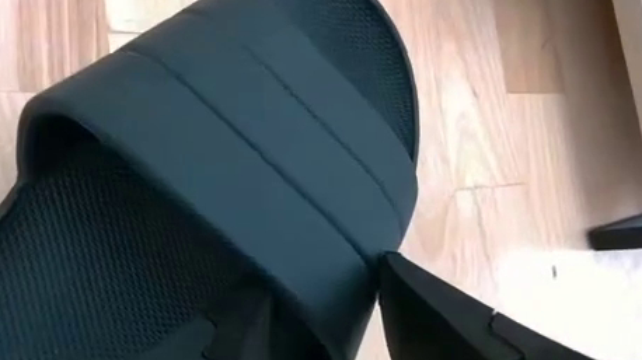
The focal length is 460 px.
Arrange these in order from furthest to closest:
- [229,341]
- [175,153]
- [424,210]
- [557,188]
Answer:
[557,188]
[424,210]
[175,153]
[229,341]

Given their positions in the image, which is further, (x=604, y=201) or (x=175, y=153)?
(x=604, y=201)

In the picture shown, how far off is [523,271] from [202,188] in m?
0.196

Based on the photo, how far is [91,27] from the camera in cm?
14.9

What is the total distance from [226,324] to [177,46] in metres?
0.064

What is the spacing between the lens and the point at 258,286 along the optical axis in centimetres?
8.4

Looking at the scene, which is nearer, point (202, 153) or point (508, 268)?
point (202, 153)

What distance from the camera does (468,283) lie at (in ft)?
0.701

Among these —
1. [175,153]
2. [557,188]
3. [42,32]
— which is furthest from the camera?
[557,188]

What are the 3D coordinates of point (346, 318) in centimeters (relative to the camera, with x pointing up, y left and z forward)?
(-3.0, -0.5, 9.7)

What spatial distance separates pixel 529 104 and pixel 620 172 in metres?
0.084

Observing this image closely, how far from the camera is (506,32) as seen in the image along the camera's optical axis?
255 millimetres

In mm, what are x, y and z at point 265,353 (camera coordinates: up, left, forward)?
(-30, 10, 76)

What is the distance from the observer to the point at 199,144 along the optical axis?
9.2 cm

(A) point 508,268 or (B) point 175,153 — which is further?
(A) point 508,268

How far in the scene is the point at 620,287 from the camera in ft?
0.878

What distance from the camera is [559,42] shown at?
27.8 centimetres

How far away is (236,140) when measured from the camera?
97 mm

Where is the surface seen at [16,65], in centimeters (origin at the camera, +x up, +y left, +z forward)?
(3.6, 9.7, 13.5)

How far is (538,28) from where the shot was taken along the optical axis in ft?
0.888

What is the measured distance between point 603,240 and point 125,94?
251 mm

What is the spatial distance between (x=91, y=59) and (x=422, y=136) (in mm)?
142

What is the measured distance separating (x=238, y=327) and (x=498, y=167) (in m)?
0.200
